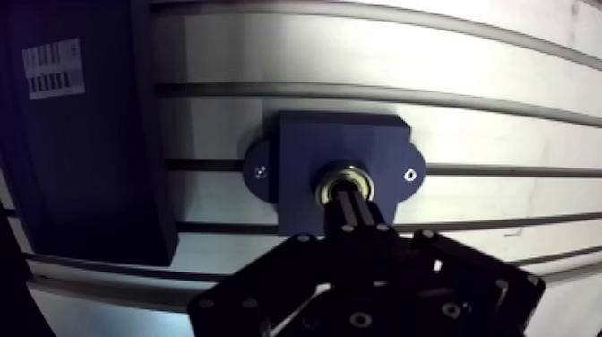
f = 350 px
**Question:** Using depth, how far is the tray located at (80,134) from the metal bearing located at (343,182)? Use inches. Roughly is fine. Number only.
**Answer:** 7

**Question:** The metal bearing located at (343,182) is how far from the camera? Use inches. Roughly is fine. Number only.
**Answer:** 7

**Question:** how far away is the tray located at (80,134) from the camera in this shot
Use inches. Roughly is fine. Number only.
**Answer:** 8

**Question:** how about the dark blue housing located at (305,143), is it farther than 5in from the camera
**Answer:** Yes

